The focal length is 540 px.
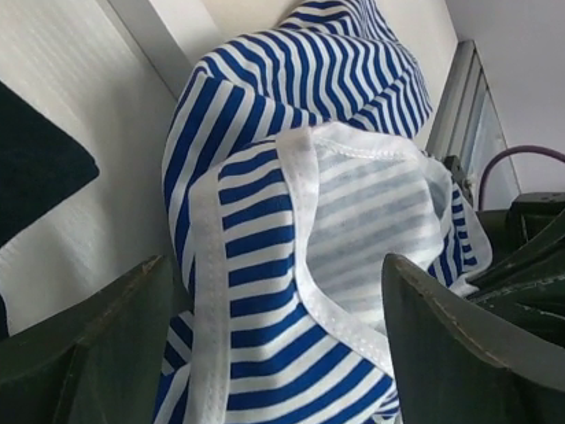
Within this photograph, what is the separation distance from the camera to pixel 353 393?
18.1 cm

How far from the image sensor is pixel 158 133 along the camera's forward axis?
0.230 m

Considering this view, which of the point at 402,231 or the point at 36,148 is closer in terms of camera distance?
the point at 36,148

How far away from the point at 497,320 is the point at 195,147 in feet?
0.390

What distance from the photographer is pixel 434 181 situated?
24.1 centimetres

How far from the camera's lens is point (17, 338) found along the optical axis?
0.090 meters

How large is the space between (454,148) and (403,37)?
0.477ft

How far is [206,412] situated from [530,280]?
212mm

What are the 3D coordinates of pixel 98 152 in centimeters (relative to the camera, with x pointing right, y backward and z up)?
(-7.1, -20.4, 2.3)

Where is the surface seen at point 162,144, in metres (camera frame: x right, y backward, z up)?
(-0.052, -0.232, 0.029)

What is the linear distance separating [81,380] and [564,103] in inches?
29.68

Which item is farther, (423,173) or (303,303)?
(423,173)

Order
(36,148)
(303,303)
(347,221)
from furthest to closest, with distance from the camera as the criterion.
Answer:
(347,221), (303,303), (36,148)

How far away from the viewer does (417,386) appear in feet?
0.365

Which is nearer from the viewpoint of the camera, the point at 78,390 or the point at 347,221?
the point at 78,390

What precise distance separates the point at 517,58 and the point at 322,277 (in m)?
0.584

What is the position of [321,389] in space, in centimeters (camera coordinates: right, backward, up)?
(1.2, -17.2, -5.6)

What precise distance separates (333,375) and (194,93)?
107 mm

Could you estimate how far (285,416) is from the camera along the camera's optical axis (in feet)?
0.541

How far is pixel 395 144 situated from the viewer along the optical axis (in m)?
0.221

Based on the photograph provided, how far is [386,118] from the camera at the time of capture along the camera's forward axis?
1.033 ft

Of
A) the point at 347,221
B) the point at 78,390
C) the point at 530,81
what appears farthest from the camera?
the point at 530,81

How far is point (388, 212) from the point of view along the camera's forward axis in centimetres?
22.5
